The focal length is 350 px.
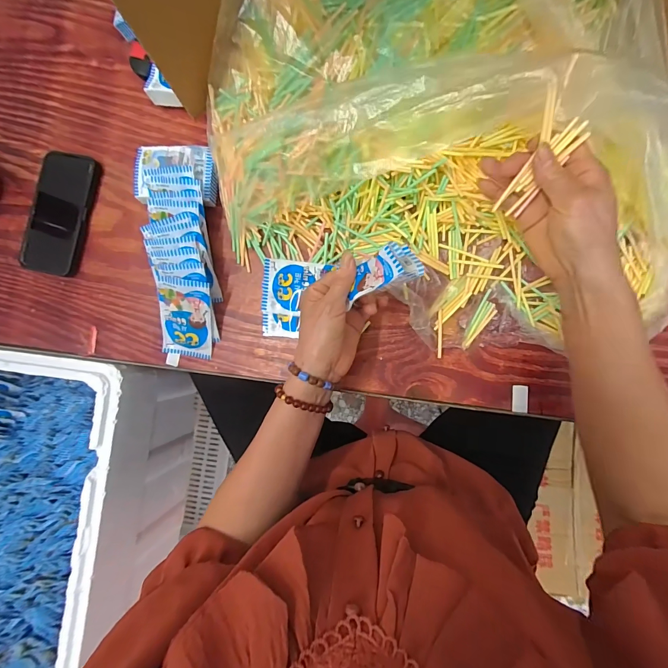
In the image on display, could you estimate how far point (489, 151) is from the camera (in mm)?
377

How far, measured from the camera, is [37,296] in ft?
1.66

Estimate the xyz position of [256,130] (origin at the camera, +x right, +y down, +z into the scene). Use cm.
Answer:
(-8.9, -23.8, 40.1)

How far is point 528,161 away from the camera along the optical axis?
0.964 feet

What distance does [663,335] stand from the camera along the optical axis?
14.86 inches

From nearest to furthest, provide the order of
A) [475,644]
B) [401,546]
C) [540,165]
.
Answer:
[475,644], [401,546], [540,165]

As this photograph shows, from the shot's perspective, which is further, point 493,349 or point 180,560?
point 493,349

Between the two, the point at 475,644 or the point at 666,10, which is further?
the point at 666,10

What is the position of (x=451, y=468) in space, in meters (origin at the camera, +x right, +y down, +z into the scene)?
(0.155, 0.174, 0.452)

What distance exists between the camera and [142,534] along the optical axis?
55.4 cm

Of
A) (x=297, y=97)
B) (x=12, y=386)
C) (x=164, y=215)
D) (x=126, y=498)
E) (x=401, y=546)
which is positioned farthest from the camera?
(x=12, y=386)

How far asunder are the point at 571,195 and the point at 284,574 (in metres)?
0.35

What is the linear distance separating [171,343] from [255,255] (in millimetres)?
158

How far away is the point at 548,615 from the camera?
0.702 feet

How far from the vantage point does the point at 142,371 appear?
0.52 meters

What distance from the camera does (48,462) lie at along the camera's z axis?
0.61 m

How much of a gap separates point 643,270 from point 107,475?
699 mm

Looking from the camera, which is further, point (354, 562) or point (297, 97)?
point (297, 97)

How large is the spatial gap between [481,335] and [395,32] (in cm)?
33.2

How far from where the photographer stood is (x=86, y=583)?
1.514ft

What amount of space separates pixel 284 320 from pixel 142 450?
0.31 m

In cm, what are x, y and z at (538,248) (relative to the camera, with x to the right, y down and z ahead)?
(18.9, -7.9, 31.0)

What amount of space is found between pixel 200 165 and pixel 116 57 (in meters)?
0.23
